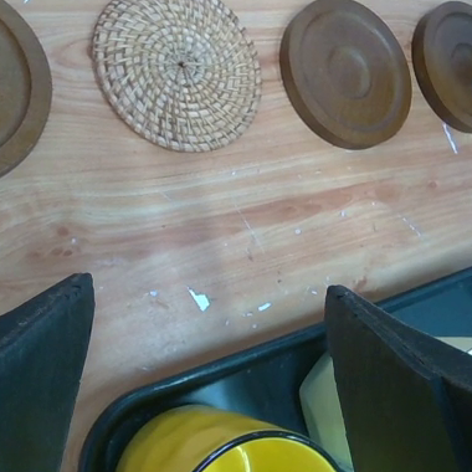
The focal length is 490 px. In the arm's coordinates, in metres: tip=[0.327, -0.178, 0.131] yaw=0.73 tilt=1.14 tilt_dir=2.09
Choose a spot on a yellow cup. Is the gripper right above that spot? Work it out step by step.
Yellow cup: at (200, 466)
Where the gripper would land: (118, 312)
Offset right in the image ≈ 0.015 m
Offset up in the image ≈ -0.059 m
Image right, in the arm's axes = (cos(yaw), sin(yaw)) = (cos(0.73), sin(0.73)) = (0.745, 0.667)
Image up, in the arm's axes = (-sin(yaw), cos(yaw)) = (-0.667, 0.745)
Move = offset right · image right + offset up · image up = 0.015 · (0.745, 0.667) + (-0.059) · (-0.667, 0.745) = (0.051, -0.034) m
Target = tip + move = (0.327, -0.178) + (0.051, -0.034) = (0.378, -0.212) m
Distance to move = √(0.051² + (-0.034)²) = 0.061 m
Lined up (within 0.02 m)? 0.061 ≥ 0.02, so no
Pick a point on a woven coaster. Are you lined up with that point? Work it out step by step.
Woven coaster: at (175, 56)
Where the gripper would land: (118, 312)
Offset right in the image ≈ 0.021 m
Offset up in the image ≈ 0.150 m
Image right, in the arm's axes = (cos(yaw), sin(yaw)) = (cos(0.73), sin(0.73)) = (0.745, 0.667)
Image up, in the arm's axes = (-sin(yaw), cos(yaw)) = (-0.667, 0.745)
Move = offset right · image right + offset up · image up = 0.021 · (0.745, 0.667) + 0.150 · (-0.667, 0.745) = (-0.084, 0.126) m
Target = tip + move = (0.327, -0.178) + (-0.084, 0.126) = (0.243, -0.052) m
Distance to move = √((-0.084)² + 0.126²) = 0.151 m
Lined up (within 0.02 m)? 0.151 ≥ 0.02, so no
